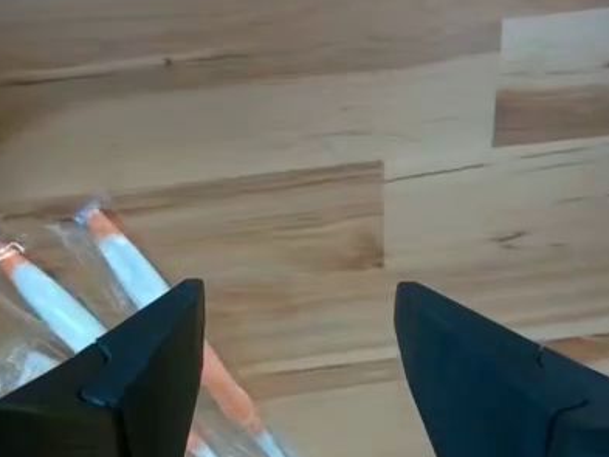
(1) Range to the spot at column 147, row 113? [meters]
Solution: The camera is 0.160 meters from the spot at column 147, row 113.
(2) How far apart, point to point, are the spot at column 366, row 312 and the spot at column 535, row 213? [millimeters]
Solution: Around 75 millimeters.
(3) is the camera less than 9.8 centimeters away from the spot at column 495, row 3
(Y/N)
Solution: N.
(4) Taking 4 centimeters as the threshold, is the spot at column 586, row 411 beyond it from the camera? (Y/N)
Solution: Y.
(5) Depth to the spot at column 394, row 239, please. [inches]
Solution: Close to 7.7 inches.
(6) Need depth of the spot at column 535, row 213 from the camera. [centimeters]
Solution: Estimated at 20.3 centimeters.
